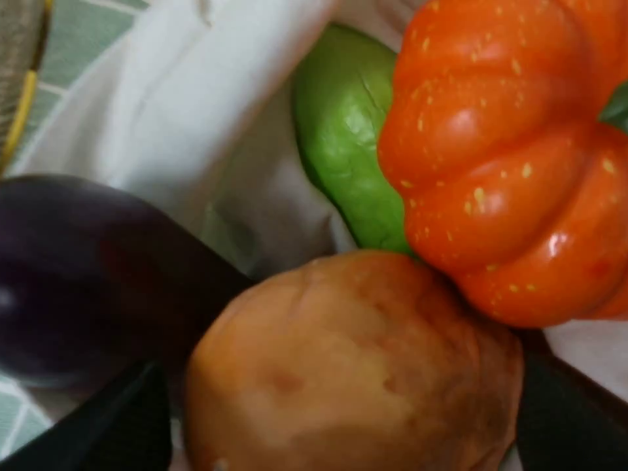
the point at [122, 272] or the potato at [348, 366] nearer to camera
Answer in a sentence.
It looks like the potato at [348, 366] is nearer.
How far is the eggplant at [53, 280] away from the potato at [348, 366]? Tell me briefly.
About 0.058 m apart.
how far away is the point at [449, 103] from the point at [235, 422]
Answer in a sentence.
That's roughly 0.069 m.
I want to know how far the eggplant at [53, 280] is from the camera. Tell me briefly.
Roughly 0.112 m from the viewpoint.
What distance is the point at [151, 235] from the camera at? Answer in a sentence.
The camera is 0.127 m from the point at [151, 235].
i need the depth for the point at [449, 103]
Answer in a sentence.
I'd estimate 0.111 m.
